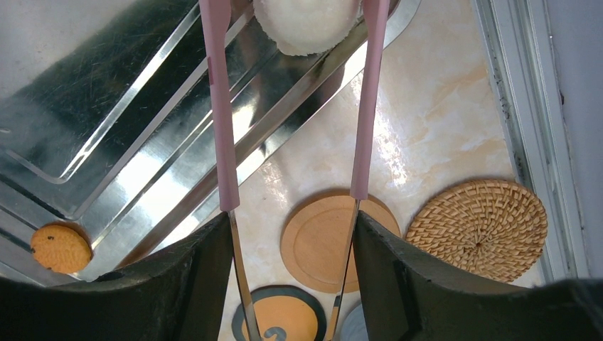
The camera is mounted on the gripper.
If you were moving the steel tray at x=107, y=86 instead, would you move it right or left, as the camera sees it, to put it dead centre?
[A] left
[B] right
[B]
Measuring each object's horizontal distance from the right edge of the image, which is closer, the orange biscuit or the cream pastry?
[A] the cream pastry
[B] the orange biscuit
[A]
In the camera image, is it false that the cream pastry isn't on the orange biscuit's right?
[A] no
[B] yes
[B]
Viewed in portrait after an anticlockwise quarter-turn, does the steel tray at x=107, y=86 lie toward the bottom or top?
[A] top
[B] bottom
[B]
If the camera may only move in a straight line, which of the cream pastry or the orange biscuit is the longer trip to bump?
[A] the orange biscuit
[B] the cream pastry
[A]
